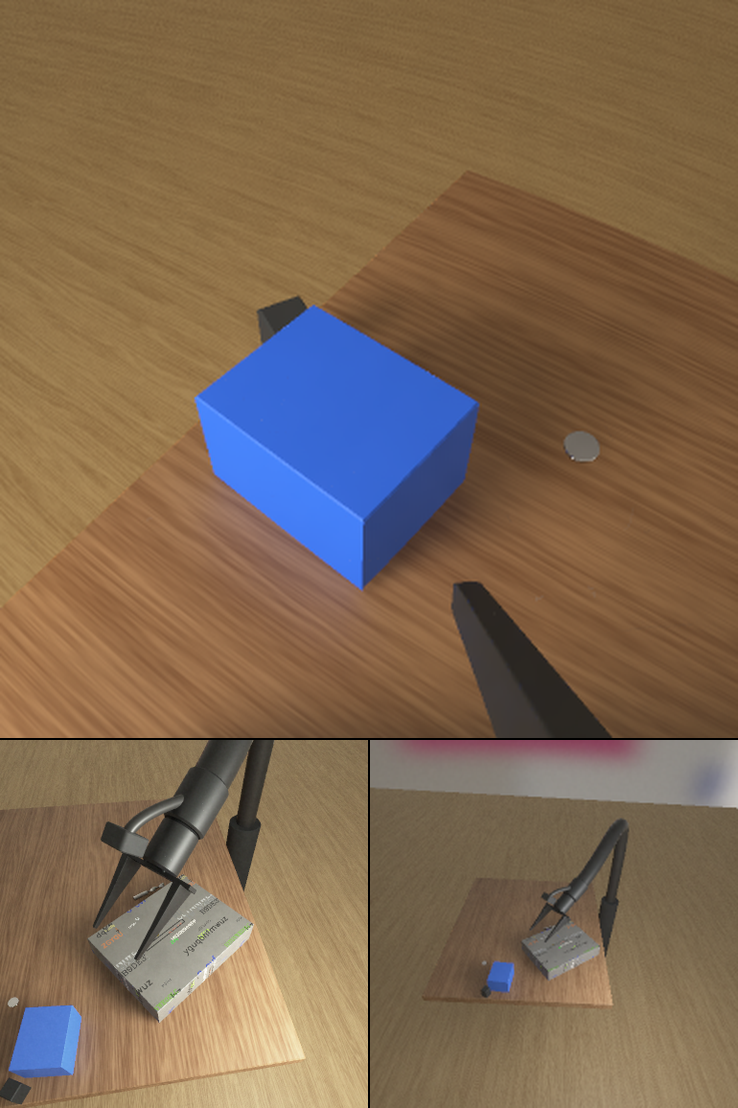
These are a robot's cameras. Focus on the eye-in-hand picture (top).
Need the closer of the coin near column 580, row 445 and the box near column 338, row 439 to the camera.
The box.
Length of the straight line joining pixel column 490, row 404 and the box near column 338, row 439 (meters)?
0.114 m.
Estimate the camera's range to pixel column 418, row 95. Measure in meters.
1.971 m.
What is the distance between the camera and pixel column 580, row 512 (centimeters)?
33.1 cm.
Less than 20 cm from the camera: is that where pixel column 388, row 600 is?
No.
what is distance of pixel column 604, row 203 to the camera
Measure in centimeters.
162.8 cm.
